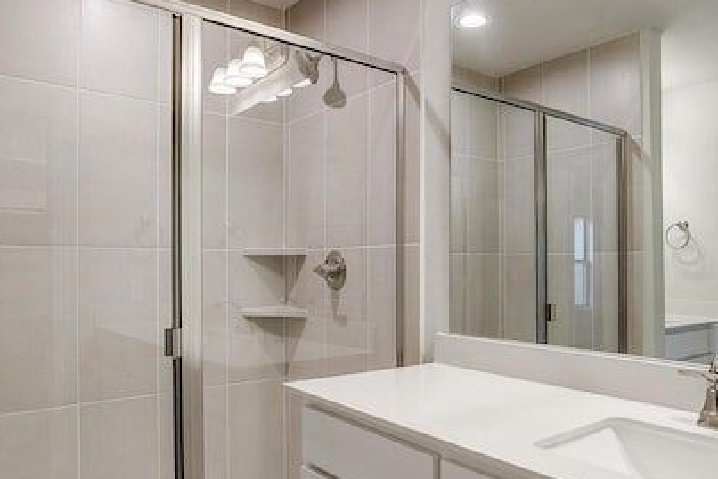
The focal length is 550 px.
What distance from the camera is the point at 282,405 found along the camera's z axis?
1866 millimetres

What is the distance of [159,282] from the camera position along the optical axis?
5.16 ft

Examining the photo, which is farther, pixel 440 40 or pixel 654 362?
pixel 440 40

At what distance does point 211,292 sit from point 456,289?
76 cm

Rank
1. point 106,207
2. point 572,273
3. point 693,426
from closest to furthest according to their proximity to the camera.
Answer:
point 693,426 < point 572,273 < point 106,207

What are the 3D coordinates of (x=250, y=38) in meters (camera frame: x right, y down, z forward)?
(-0.31, -0.57, 1.65)

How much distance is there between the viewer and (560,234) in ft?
4.90

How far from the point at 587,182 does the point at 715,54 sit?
38cm

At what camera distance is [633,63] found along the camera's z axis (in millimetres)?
1336

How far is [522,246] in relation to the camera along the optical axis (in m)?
1.61

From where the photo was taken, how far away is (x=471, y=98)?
1742 mm

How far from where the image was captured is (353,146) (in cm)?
194

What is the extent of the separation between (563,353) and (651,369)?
22cm

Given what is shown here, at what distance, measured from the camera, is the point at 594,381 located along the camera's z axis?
129cm

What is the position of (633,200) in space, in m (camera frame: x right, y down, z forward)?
(0.65, -0.09, 1.30)

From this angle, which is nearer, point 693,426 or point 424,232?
point 693,426

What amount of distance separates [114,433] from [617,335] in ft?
5.07

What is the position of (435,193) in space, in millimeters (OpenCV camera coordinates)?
(255, -149, 1832)

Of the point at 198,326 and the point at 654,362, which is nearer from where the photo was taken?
the point at 654,362

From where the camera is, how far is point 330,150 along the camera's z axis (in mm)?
1918

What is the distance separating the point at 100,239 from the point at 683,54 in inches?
64.4

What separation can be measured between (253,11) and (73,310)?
1.52 m

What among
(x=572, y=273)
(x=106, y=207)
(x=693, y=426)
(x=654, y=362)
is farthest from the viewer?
(x=106, y=207)
